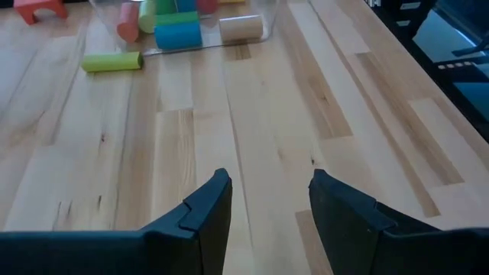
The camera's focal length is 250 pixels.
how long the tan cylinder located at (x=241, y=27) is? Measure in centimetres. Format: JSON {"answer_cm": 6.4}
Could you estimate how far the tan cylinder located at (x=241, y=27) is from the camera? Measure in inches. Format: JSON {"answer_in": 14.3}
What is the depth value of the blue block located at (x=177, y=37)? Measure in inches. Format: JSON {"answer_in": 13.8}
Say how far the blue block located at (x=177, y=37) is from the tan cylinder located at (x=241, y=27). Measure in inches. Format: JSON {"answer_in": 3.7}
